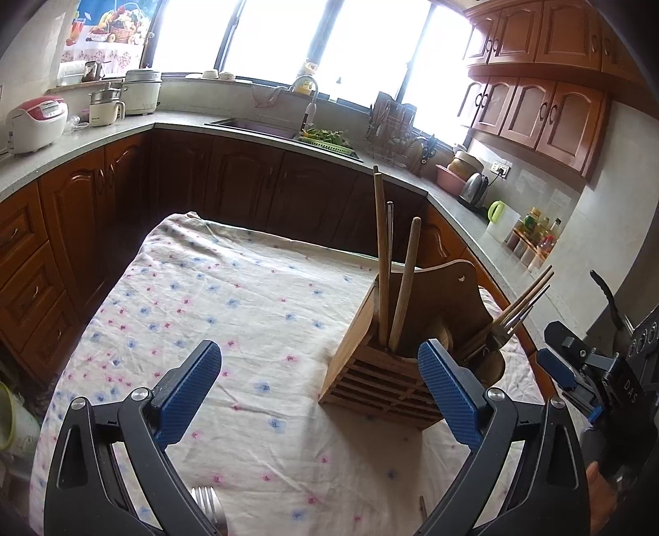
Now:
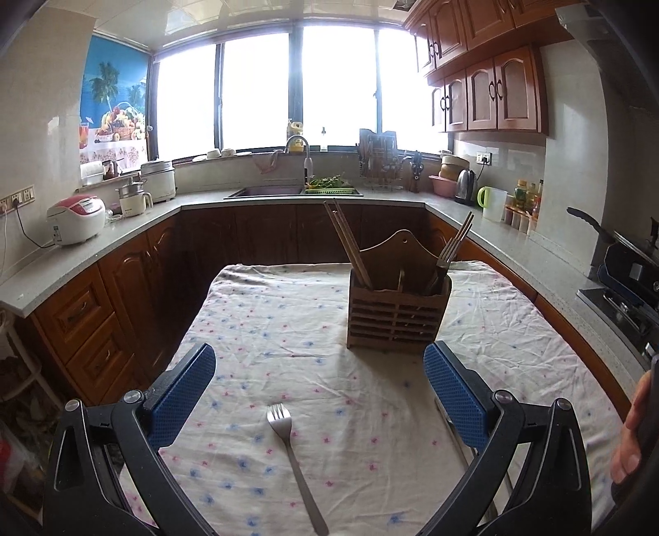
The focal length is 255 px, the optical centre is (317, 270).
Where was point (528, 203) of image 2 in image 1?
[535, 234]
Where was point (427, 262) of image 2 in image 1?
[476, 317]
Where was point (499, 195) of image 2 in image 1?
[510, 215]
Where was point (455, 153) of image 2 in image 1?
[470, 152]
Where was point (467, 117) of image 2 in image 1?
[502, 123]
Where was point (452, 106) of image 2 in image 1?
[488, 105]
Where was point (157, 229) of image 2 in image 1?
[119, 145]
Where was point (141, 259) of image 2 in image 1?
[93, 178]
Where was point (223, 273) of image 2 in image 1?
[165, 224]
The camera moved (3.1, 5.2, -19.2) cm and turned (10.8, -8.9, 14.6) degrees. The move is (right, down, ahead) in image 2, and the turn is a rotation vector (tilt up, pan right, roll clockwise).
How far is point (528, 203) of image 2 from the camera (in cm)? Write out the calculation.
In image 1: (535, 234)
Lens distortion: too large to triangulate
Depth ≈ 95.5 cm
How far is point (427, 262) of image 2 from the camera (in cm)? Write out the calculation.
In image 1: (476, 317)
Lens distortion: too large to triangulate
Depth ≈ 37.3 cm
